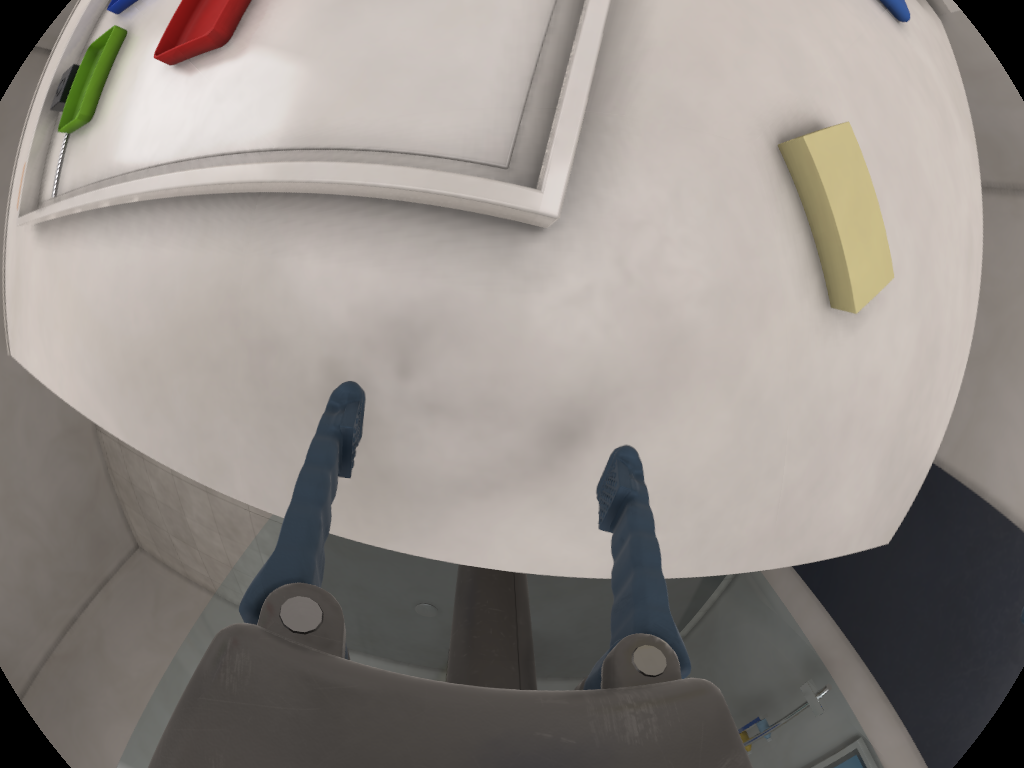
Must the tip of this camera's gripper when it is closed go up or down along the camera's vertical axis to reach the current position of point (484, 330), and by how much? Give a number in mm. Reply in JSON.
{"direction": "up", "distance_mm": 61}

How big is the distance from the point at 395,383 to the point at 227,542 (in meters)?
2.12

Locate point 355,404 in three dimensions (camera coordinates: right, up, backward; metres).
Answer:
(-0.069, -0.009, -0.146)

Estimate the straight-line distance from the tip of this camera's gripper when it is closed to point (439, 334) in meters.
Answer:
0.07

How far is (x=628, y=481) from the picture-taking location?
0.14 m

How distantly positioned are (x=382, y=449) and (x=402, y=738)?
21.3 centimetres

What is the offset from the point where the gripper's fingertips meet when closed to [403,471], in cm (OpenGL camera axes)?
(-6.4, -3.2, -6.1)

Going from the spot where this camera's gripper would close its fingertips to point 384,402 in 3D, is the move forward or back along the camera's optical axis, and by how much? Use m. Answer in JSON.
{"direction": "forward", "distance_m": 0.044}

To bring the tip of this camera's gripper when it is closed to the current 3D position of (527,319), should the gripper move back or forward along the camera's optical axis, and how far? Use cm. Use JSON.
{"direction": "forward", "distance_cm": 3.1}

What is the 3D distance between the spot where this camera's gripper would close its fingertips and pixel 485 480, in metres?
0.07

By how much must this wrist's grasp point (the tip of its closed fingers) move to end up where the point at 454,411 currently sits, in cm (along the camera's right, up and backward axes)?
(-2.4, 1.2, -4.8)

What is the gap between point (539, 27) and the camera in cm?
14.1

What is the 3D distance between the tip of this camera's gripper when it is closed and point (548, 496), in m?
0.10

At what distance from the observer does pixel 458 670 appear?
41.6 cm

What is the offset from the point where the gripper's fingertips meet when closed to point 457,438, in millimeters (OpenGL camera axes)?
(-23, -6, -54)

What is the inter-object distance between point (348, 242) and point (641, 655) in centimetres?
23.2

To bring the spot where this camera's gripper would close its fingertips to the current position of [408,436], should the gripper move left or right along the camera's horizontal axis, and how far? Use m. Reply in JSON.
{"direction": "left", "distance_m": 0.056}

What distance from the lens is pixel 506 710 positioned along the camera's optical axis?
0.125 ft

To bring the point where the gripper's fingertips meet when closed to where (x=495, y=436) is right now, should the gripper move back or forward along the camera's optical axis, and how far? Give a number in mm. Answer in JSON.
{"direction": "forward", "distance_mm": 54}

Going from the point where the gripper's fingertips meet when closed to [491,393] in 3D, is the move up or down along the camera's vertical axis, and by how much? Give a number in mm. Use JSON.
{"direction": "up", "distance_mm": 24}
